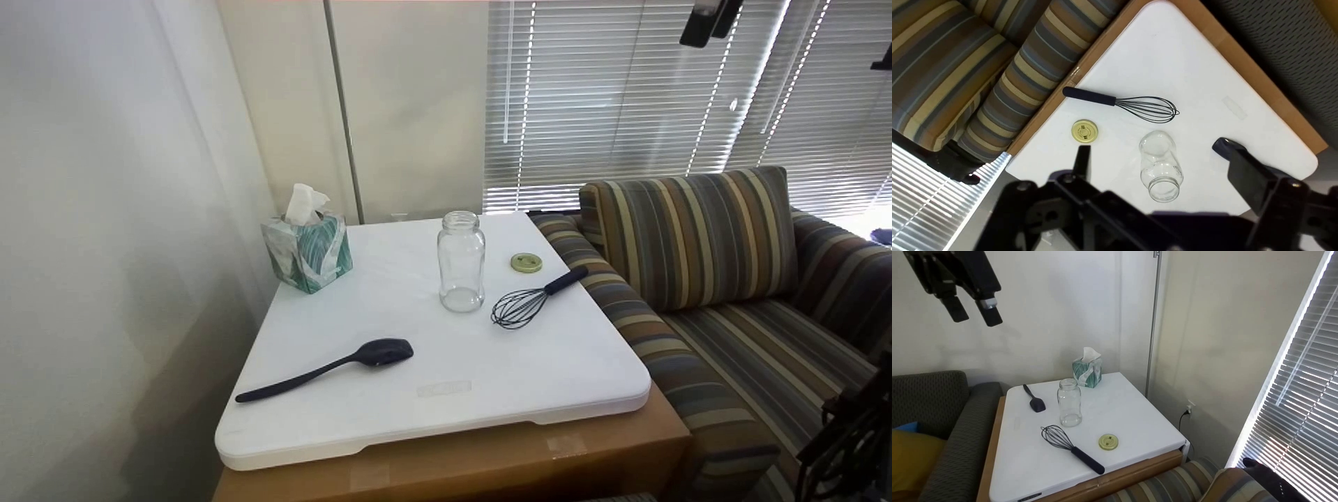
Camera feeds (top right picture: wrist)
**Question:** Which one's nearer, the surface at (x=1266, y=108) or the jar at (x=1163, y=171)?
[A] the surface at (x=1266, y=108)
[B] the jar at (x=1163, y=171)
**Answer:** B

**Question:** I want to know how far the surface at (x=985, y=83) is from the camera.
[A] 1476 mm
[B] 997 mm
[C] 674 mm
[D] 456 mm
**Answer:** C

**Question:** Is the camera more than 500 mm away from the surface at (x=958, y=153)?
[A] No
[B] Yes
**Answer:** B

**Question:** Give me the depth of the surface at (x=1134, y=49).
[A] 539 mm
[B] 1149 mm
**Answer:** A

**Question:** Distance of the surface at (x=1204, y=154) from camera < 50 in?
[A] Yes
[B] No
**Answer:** A

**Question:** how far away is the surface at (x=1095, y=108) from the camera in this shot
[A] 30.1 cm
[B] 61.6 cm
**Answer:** B

